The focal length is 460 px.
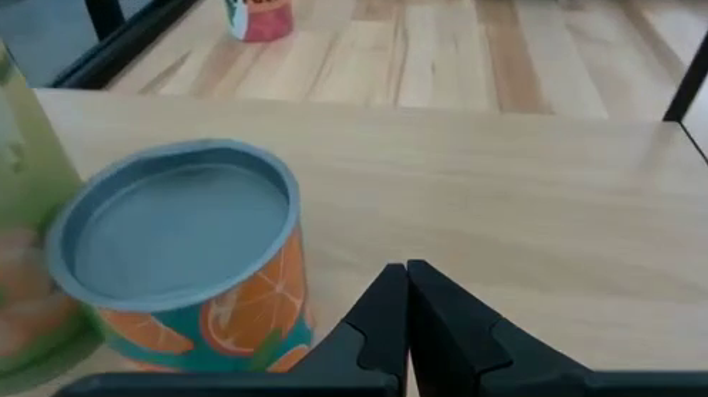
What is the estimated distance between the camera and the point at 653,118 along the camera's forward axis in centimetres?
33.7

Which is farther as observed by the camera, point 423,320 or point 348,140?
point 348,140

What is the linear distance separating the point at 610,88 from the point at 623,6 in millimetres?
198

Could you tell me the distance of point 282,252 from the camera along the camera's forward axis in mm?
119

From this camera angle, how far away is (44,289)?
136mm

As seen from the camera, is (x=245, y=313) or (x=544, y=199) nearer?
(x=245, y=313)

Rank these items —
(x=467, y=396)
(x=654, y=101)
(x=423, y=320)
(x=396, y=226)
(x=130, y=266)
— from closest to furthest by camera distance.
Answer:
1. (x=467, y=396)
2. (x=423, y=320)
3. (x=130, y=266)
4. (x=396, y=226)
5. (x=654, y=101)

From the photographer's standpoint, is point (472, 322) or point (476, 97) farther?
point (476, 97)

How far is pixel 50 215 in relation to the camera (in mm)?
133

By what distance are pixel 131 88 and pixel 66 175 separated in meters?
0.28

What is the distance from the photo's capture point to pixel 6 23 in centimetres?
259.7

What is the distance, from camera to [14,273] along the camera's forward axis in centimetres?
12.8

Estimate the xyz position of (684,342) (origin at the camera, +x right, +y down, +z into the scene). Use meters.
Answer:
(0.113, 0.049, 0.154)

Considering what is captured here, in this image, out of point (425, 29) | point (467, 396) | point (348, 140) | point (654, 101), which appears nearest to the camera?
point (467, 396)

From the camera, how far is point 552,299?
0.17 metres

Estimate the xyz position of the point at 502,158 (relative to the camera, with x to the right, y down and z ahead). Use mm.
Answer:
(75, -20, 232)

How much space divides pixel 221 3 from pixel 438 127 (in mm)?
377

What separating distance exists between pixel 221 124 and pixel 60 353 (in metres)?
0.14

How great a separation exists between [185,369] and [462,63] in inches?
14.17

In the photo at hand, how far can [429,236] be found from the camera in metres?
0.19

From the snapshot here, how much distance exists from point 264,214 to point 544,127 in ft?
0.61

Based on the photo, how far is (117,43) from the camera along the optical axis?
421 mm

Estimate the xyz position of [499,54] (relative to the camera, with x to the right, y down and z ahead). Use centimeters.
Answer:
(13.3, -13.1, 41.8)
